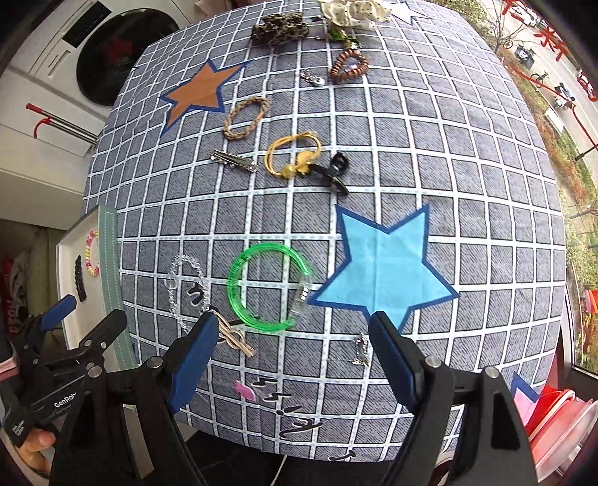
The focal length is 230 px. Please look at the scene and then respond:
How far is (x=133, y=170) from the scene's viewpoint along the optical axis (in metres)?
0.267

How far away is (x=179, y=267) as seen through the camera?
233 mm

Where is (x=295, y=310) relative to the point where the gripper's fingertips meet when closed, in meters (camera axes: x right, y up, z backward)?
(0.001, -0.013, -0.072)

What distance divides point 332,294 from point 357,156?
13.1 centimetres

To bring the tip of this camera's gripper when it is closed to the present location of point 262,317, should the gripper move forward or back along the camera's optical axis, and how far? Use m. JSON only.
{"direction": "forward", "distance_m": 0.079}

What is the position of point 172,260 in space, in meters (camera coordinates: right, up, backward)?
(-0.136, -0.005, -0.235)

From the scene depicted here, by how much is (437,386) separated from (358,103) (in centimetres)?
25.3

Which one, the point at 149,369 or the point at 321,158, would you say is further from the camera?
the point at 321,158

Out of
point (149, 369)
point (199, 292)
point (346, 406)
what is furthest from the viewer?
point (199, 292)

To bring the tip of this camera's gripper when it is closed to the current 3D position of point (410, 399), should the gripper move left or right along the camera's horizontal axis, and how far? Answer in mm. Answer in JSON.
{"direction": "right", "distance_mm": 38}

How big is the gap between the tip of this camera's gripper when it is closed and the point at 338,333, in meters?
0.080

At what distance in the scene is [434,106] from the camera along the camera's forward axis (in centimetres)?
18.2

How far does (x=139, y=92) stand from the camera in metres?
0.287

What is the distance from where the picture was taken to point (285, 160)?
8.44 inches

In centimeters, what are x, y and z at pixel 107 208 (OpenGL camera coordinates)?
(-27.0, 6.9, -25.0)

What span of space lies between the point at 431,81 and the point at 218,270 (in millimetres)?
340

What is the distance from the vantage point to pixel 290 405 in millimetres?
194

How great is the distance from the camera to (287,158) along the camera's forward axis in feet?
0.704

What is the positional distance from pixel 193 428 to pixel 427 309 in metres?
0.311

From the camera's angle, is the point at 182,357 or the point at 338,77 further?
the point at 338,77

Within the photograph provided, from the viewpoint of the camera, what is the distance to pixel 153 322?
0.237 m

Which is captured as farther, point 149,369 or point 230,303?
point 230,303

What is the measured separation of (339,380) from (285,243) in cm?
13.8

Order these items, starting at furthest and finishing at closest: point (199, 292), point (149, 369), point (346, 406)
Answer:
point (199, 292)
point (346, 406)
point (149, 369)

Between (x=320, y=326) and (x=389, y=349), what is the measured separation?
0.114 metres

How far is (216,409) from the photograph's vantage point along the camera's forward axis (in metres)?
0.212

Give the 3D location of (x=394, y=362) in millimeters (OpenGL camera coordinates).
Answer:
(41, -43, -79)
